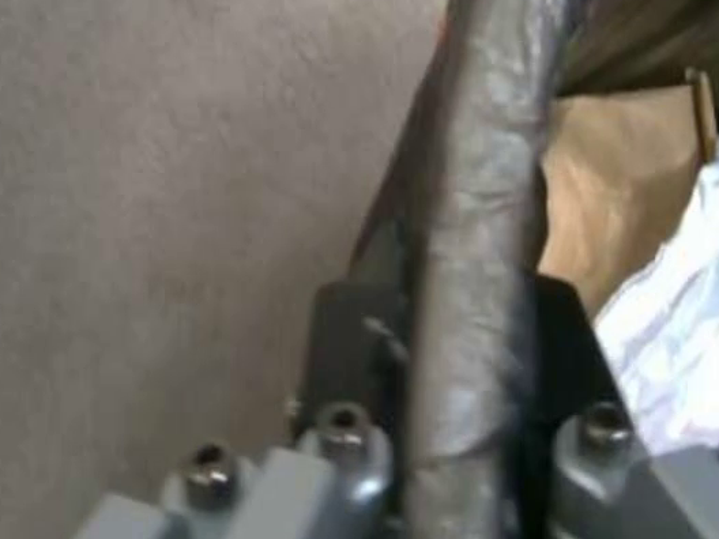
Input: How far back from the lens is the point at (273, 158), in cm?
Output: Estimated at 44.1 centimeters.
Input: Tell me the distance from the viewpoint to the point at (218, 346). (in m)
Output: Roughly 0.404 meters from the viewpoint.
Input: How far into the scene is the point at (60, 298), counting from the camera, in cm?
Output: I'd estimate 40.8 centimeters.
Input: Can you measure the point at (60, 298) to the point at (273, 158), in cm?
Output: Roughly 14.8 centimeters in a straight line.
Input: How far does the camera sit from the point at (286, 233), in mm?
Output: It's about 429 millimeters away.
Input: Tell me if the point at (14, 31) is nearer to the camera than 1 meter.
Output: yes
